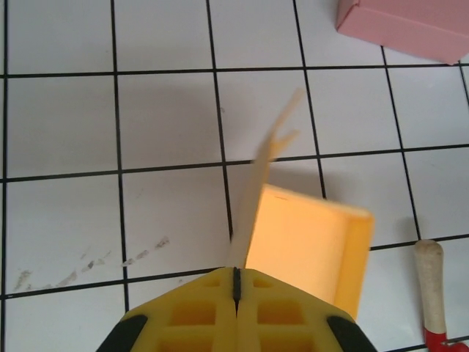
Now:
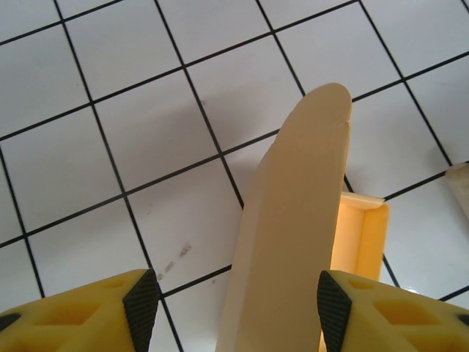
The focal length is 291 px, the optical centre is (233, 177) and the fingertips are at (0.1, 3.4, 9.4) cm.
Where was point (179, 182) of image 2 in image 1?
[176, 177]
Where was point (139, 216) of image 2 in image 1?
[128, 197]
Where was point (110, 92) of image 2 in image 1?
[136, 70]
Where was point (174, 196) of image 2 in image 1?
[167, 189]
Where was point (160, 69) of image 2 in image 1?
[192, 64]
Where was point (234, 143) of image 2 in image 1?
[238, 156]
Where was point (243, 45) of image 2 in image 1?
[275, 70]
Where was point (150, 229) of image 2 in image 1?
[135, 212]
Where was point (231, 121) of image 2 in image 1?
[243, 135]
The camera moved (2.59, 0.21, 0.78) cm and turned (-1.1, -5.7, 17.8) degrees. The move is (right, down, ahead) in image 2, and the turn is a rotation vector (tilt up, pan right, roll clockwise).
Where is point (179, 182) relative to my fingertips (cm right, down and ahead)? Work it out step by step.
In image 1: (176, 177)
Lens distortion: small
Without the rotation = (176, 177) rotated by (1.1, 5.7, -17.8) degrees = (207, 184)
Disparity in x = 207 - 179 = 28 px
Pixels from centre = 207 - 233 = -26 px
Depth = (focal length · move right - pixels from centre · move ahead) / disparity = (291 · 2.59 - (-26) · 0.78) / 28 = (753.69 - (-20.28)) / 28 = 773.97 / 28 = 27.6 cm
Right of the camera = (x - centre x) · depth / focal length = (179 - 233) · 27.6 / 291 = -5.1 cm
Down from the camera = (y - centre y) · depth / focal length = (182 - 177) · 27.6 / 291 = 0.5 cm
From the fingertips = (right, down, depth) - fingertips = (-5.1, 0.5, 27.6) - (0.1, 3.4, 9.4) = (-5.2, -2.9, 18.2) cm
Is that point where the fingertips would close? no
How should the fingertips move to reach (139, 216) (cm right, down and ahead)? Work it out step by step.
In image 1: (128, 197)
Lens distortion: small
Without the rotation = (128, 197) rotated by (1.1, 5.7, -17.8) degrees = (169, 217)
Disparity in x = 169 - 139 = 30 px
Pixels from centre = 169 - 233 = -64 px
Depth = (focal length · move right - pixels from centre · move ahead) / disparity = (291 · 2.59 - (-64) · 0.78) / 30 = (753.69 - (-49.92)) / 30 = 803.61 / 30 = 26.8 cm
Right of the camera = (x - centre x) · depth / focal length = (139 - 233) · 26.8 / 291 = -8.7 cm
Down from the camera = (y - centre y) · depth / focal length = (216 - 177) · 26.8 / 291 = 3.6 cm
From the fingertips = (right, down, depth) - fingertips = (-8.7, 3.6, 26.8) - (0.1, 3.4, 9.4) = (-8.8, 0.2, 17.4) cm
Is that point where the fingertips would close? no
